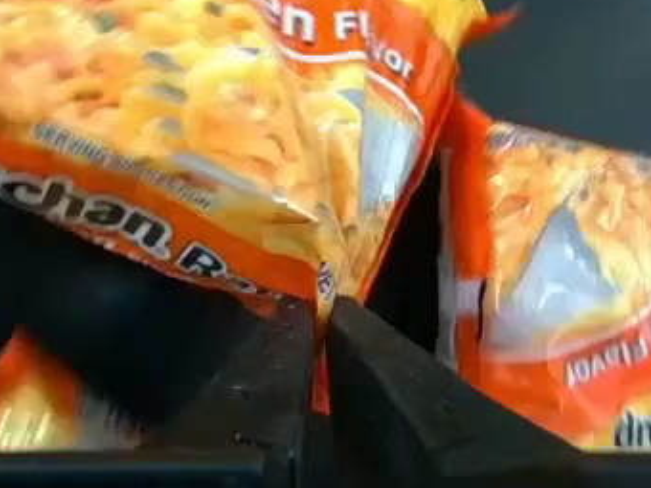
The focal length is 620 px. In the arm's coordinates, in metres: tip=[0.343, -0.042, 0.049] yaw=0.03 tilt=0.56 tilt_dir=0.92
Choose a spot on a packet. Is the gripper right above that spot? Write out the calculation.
Packet: at (611, 307)
Where the gripper would land: (231, 304)
Error right in the picture: about 0.083 m
Error up in the picture: about 0.000 m
Picture right, in the arm's axes = (cos(yaw), sin(yaw)) = (cos(0.03), sin(0.03)) = (1.000, 0.030)
Picture up, in the arm's axes = (-sin(yaw), cos(yaw)) = (-0.030, 1.000)
Move = error right * picture right + error up * picture up = 0.083 * (1.000, 0.030) + 0.000 * (-0.030, 1.000) = (0.083, 0.002) m
Target = tip + move = (0.343, -0.042) + (0.083, 0.002) = (0.426, -0.040) m
Distance to move = sqrt(0.083^2 + 0.002^2) = 0.083 m
Lined up (within 0.02 m)? 0.083 >= 0.02, so no
